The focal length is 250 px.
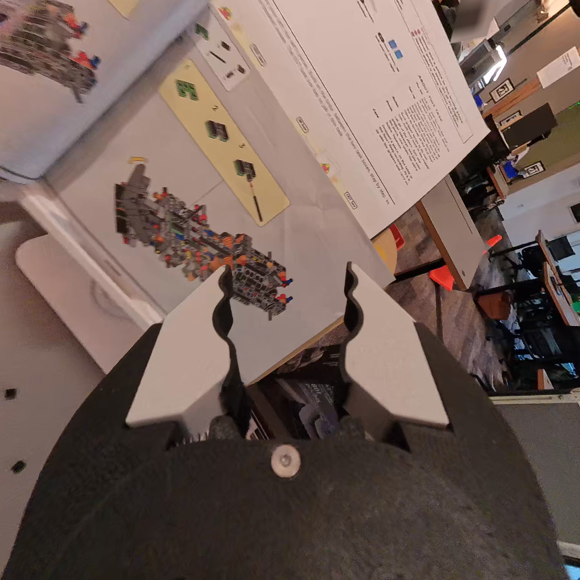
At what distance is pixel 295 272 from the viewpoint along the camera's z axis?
22.4cm

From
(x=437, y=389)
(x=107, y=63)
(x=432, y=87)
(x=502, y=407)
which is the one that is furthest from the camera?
(x=502, y=407)

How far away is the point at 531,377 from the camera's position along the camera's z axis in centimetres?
328.6

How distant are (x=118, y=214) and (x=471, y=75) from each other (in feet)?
11.33

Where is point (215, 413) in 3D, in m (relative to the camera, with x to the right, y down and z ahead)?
(-0.021, 0.034, 0.069)

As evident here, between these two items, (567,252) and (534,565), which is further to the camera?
(567,252)

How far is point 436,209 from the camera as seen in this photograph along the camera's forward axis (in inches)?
52.91

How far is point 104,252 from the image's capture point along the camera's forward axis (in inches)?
8.21

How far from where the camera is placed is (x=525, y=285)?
3.63 meters

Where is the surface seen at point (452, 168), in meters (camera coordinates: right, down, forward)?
(0.167, -0.125, 0.256)

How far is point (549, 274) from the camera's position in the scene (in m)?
3.18

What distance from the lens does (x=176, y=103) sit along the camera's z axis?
18.9cm

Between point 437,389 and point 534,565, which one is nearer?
point 534,565

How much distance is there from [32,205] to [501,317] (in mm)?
4411

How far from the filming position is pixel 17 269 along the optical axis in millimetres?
305

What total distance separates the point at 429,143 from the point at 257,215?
186mm
